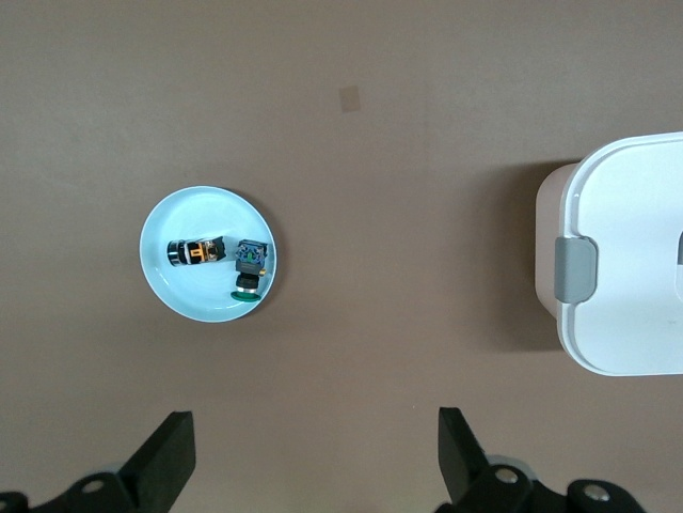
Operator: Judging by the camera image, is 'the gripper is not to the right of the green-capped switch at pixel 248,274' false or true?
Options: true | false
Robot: false
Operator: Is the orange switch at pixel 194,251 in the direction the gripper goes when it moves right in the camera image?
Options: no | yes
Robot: no
